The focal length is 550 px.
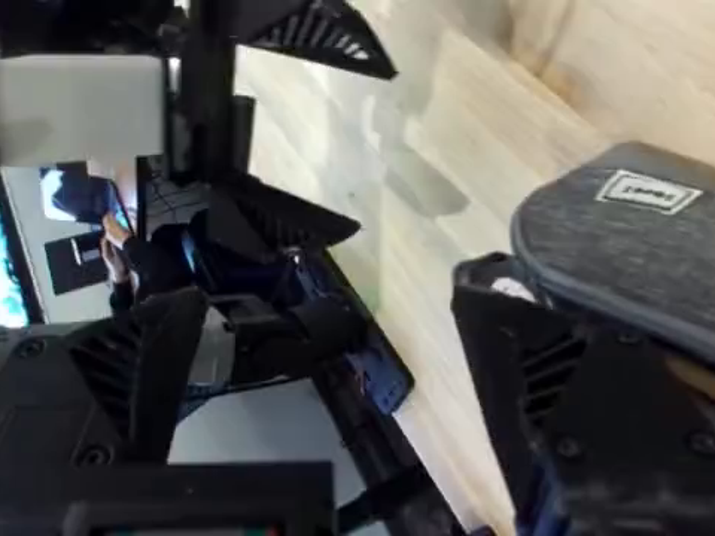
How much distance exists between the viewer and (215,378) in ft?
1.53

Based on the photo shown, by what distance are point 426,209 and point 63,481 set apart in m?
0.37

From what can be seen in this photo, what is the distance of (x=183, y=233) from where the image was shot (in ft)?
5.57

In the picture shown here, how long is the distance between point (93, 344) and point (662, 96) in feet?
0.91

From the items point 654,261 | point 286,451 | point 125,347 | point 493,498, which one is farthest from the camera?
point 286,451

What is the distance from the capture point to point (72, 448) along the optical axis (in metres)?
0.11

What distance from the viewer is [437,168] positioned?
16.44 inches

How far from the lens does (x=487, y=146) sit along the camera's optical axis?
14.65 inches

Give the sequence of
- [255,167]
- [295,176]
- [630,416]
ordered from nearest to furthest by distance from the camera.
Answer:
[630,416]
[295,176]
[255,167]

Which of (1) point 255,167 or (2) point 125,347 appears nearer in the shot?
(2) point 125,347

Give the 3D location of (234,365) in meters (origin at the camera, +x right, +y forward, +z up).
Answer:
(-0.108, 0.475, -0.086)

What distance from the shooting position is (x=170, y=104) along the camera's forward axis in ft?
1.04

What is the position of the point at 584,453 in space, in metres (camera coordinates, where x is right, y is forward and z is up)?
(0.044, 0.109, -0.036)

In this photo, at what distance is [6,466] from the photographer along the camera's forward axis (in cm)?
10.2

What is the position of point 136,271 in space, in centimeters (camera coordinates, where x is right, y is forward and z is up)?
(-64.8, 156.1, -1.1)

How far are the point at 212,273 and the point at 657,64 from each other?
55.99 inches

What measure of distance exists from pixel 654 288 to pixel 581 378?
0.10 m

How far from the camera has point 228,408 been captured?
2581 millimetres

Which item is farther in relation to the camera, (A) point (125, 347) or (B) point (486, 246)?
(B) point (486, 246)

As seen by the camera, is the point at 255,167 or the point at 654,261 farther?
the point at 255,167

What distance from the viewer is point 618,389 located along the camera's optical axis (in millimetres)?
125

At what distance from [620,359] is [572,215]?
139 millimetres

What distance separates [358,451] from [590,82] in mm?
2487
